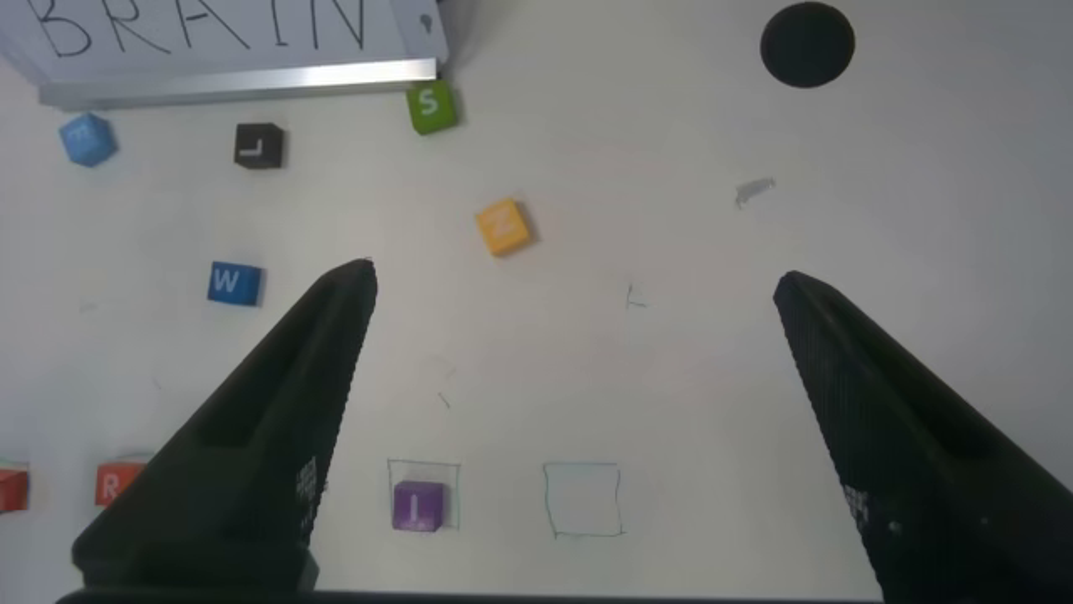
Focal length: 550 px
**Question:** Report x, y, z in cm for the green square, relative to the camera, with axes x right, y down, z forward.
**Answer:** [-7.1, -14.5, 37.8]

